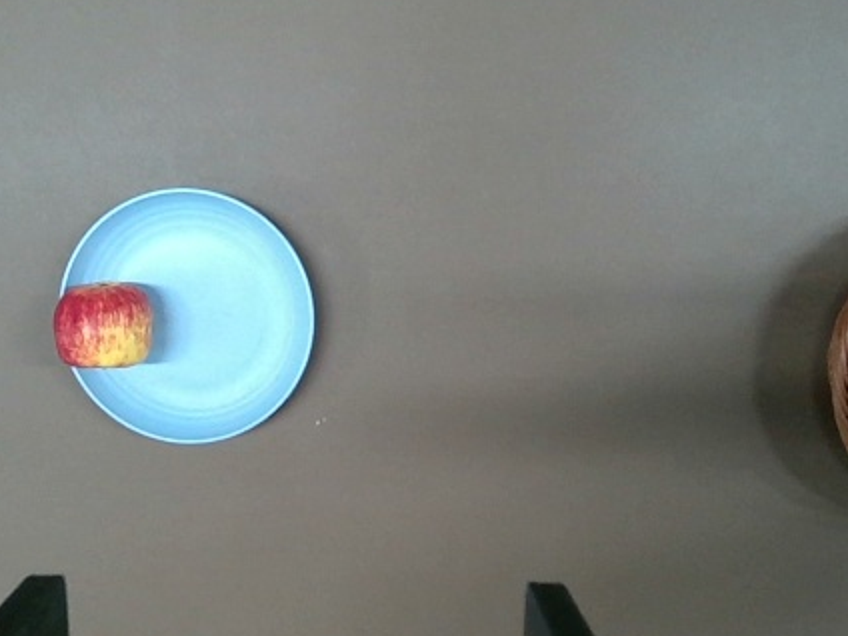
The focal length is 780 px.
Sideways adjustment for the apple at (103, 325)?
Best guess: 166 millimetres left.
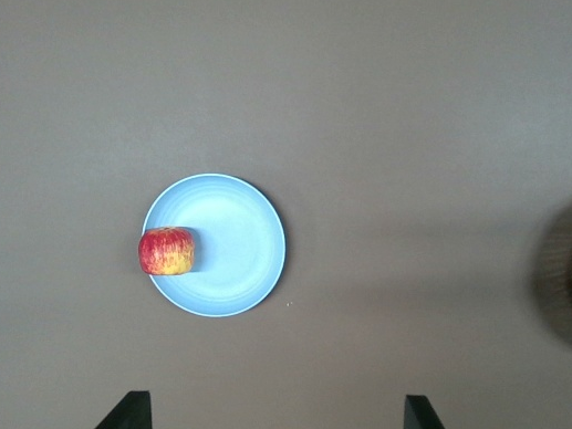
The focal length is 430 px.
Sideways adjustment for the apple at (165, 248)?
Best guess: 169 millimetres left.
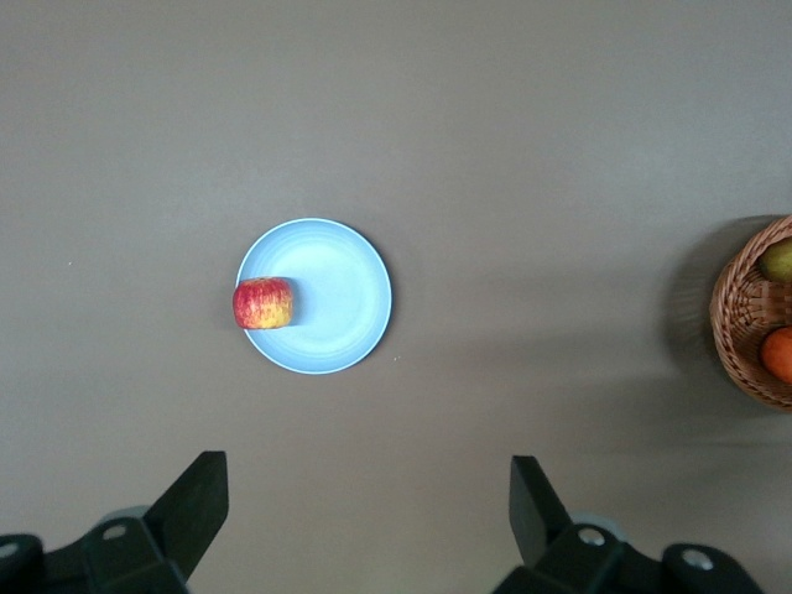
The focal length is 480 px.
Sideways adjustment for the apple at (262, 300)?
Best guess: 152 millimetres left.
